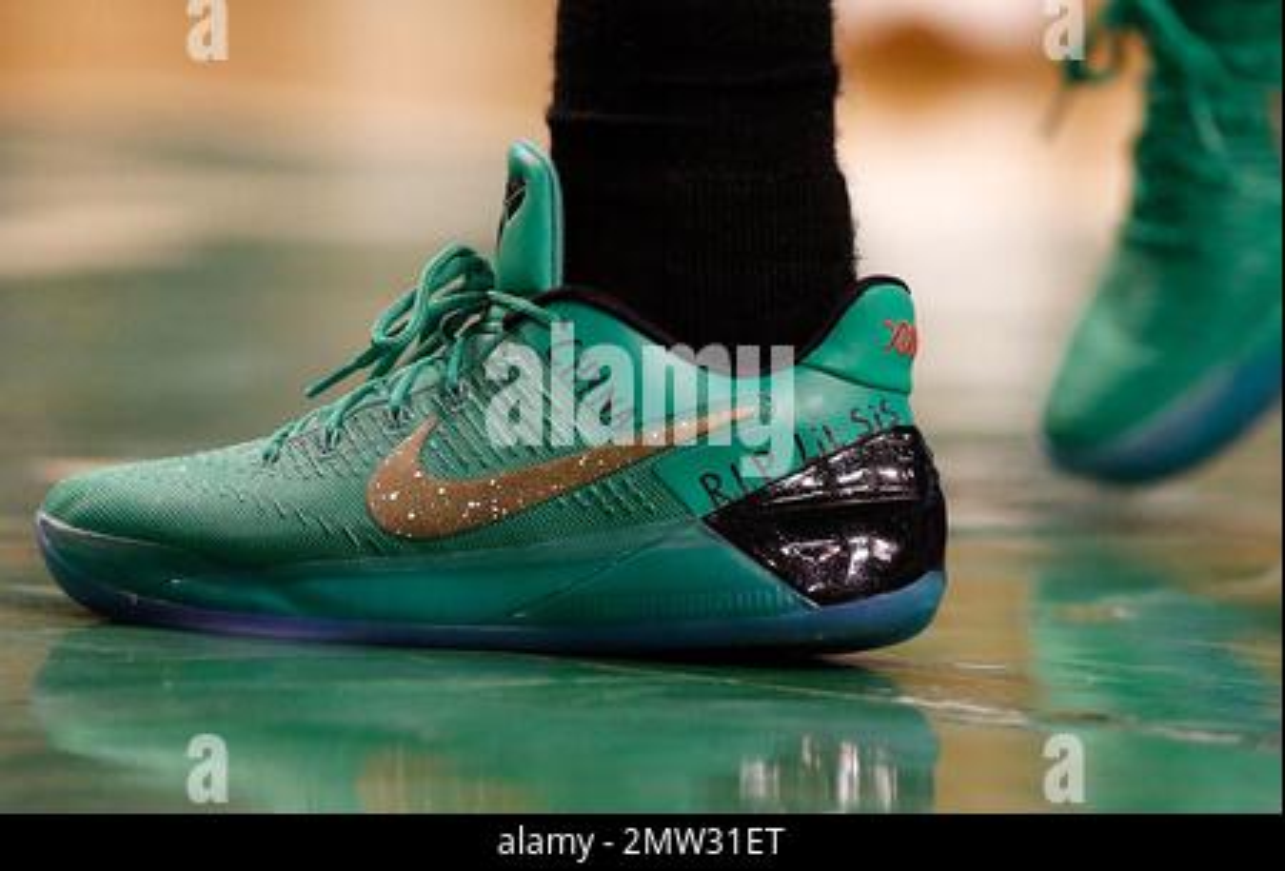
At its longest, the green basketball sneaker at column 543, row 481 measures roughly 0.31 m.
